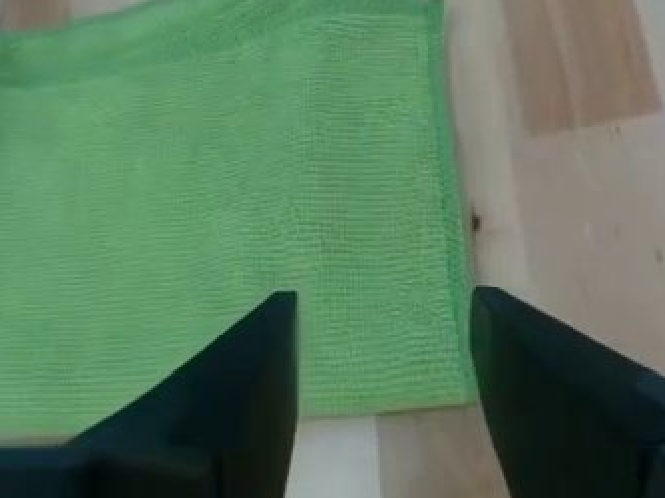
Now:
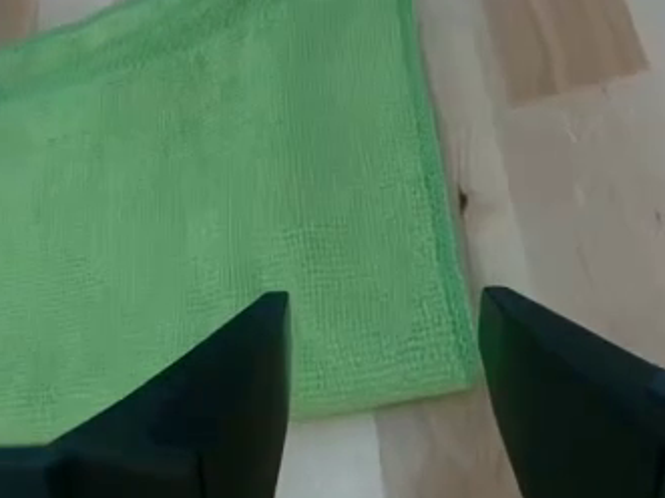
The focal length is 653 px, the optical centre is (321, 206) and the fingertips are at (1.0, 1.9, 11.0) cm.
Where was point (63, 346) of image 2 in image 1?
[85, 335]
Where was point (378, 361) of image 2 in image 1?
[385, 370]
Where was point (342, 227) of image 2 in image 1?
[359, 240]
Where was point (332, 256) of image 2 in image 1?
[348, 266]
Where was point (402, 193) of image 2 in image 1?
[419, 212]
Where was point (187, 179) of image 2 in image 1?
[213, 180]
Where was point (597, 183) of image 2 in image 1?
[604, 221]
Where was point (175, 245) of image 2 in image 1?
[198, 244]
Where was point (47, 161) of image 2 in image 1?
[76, 150]
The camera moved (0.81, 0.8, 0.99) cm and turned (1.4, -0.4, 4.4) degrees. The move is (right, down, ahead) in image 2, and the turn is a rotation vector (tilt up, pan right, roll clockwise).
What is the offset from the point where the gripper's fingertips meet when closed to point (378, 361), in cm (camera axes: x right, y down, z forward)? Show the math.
In image 1: (385, 370)
Lens distortion: small
With the camera's turn undone = (385, 370) rotated by (-1.4, 0.4, -4.4) degrees = (403, 382)
Parallax in x = 403 − 378 = 25 px
Pixels from centre = 403 − 321 = 82 px
Depth = (focal length × move right − pixels from centre × move ahead) / parallax = (653 × 0.81 − 82 × 0.99) / 25 = (528.93 − 81.18) / 25 = 447.75 / 25 = 17.9 cm
Right of the camera = (x − centre x) × depth / focal length = (378 − 321) × 17.9 / 653 = 1.6 cm
Down from the camera = (y − centre y) × depth / focal length = (361 − 206) × 17.9 / 653 = 4.2 cm
From the fingertips = (right, down, depth) − fingertips = (1.6, 4.2, 17.9) − (1.0, 1.9, 11.0) = (0.6, 2.3, 6.9) cm
Is that point where the fingertips would close? no
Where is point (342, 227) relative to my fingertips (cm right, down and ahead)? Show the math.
In image 1: (359, 240)
Lens distortion: small
With the camera's turn undone = (359, 240) rotated by (-1.4, 0.4, -4.4) degrees = (367, 253)
Parallax in y = 253 − 227 = 26 px
Pixels from centre = 253 − 206 = 47 px
Depth = (focal length × move down − pixels from centre × move ahead) / parallax = (653 × 0.8 − 47 × 0.99) / 26 = (522.4 − 46.53) / 26 = 475.87 / 26 = 18.3 cm
Right of the camera = (x − centre x) × depth / focal length = (342 − 321) × 18.3 / 653 = 0.6 cm
Down from the camera = (y − centre y) × depth / focal length = (227 − 206) × 18.3 / 653 = 0.6 cm
From the fingertips = (right, down, depth) − fingertips = (0.6, 0.6, 18.3) − (1.0, 1.9, 11.0) = (-0.4, -1.3, 7.3) cm
Is that point where the fingertips would close? no
